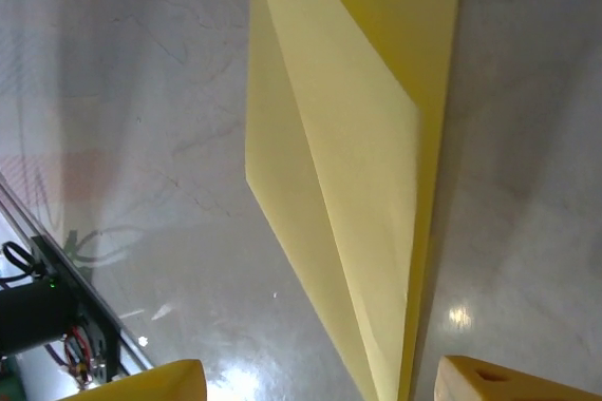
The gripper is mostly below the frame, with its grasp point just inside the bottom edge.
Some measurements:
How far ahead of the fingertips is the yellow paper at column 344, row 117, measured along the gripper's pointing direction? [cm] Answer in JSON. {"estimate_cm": 8.7}
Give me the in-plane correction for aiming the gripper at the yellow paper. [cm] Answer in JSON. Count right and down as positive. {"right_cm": 1.0, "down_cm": -4.1}
